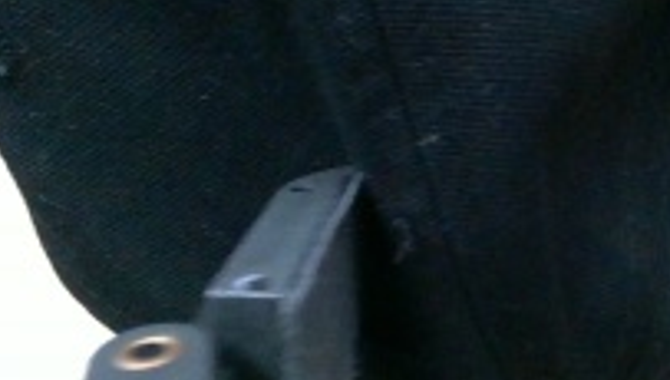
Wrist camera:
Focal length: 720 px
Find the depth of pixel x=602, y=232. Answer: about 11.0 centimetres
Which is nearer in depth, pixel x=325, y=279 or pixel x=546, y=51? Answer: pixel x=325, y=279
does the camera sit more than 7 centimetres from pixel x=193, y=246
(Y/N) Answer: Y
